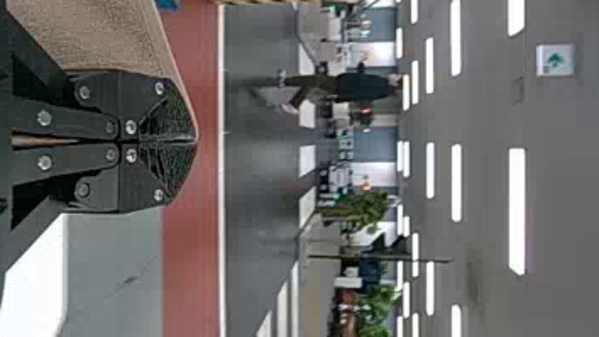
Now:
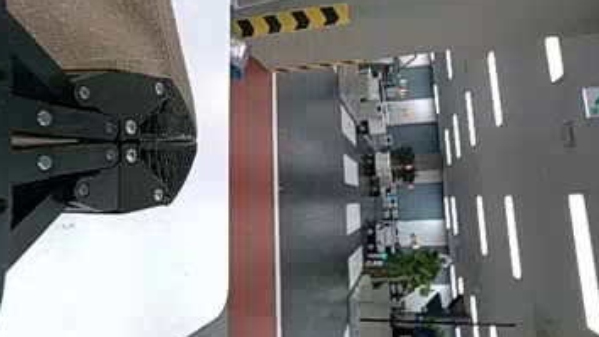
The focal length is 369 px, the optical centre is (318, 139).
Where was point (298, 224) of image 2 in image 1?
[246, 168]
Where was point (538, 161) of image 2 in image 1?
[488, 114]
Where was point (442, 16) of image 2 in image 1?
out of view
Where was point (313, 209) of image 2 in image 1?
[264, 152]
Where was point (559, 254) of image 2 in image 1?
[495, 202]
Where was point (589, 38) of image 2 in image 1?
out of view
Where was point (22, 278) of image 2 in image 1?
out of view
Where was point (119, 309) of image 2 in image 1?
out of view
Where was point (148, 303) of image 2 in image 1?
out of view
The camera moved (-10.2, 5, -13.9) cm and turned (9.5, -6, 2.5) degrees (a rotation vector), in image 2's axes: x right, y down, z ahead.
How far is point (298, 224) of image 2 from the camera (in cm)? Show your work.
In image 1: (246, 168)
Lens distortion: small
Without the rotation = (246, 168) rotated by (-9.5, 6, -2.5) degrees = (287, 232)
Shift in x = 287 − 298 = -11 px
Pixels from centre = 287 − 318 = -31 px
Depth = (focal length × move right − pixels from centre × move ahead) / shift = (369 × (-10.2) − (-31) × (-13.9)) / (-11) = (-3763.8 − 430.9) / (-11) = -4194.7 / (-11) = 381.3 cm
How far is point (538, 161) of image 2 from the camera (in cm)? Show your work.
In image 1: (488, 114)
Lens distortion: small
Without the rotation = (488, 114) rotated by (-9.5, 6, -2.5) degrees = (538, 167)
Shift in y = 167 − 161 = 6 px, too small to triangulate
Depth by eye ≈ 452.7 cm
